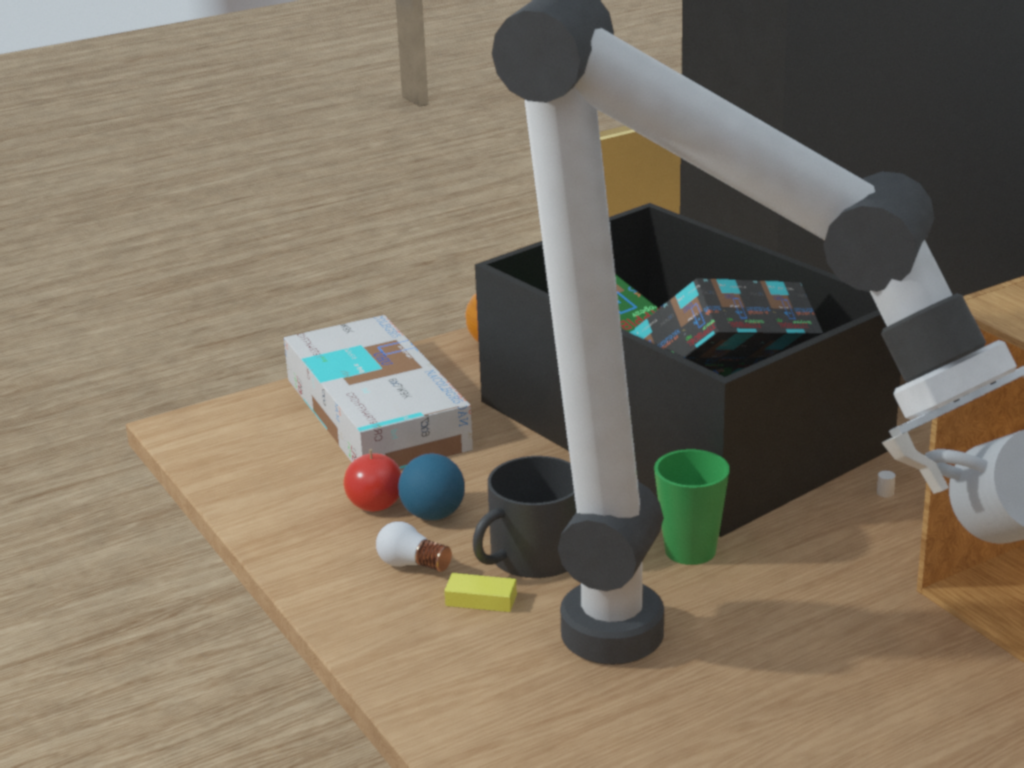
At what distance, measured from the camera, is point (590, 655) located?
4.897 feet

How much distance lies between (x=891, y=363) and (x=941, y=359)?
1.541 ft

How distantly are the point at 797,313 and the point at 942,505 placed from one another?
298 millimetres

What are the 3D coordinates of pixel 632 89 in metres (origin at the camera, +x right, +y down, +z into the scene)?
(0.090, -0.221, 1.279)

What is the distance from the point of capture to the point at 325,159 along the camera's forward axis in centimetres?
479.5

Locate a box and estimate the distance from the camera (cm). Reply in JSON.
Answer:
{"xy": [378, 392], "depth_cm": 184.4}

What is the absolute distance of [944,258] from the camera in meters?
2.057

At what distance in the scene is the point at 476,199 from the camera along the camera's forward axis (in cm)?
448.5

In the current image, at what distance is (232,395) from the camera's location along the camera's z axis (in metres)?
1.970

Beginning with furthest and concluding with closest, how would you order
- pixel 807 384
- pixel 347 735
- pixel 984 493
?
1. pixel 347 735
2. pixel 807 384
3. pixel 984 493

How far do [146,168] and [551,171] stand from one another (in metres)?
3.647

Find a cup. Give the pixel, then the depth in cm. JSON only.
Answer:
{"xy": [691, 503], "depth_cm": 158.7}

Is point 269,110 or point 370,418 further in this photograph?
point 269,110

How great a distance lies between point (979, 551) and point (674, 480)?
0.291 meters

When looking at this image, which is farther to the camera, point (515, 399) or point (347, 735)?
point (347, 735)

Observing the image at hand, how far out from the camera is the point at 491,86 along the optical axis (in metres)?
5.330

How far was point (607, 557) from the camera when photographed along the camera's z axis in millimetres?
1448

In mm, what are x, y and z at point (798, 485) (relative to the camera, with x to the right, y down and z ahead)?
(289, 102, 1723)

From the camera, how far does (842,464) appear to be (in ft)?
5.773
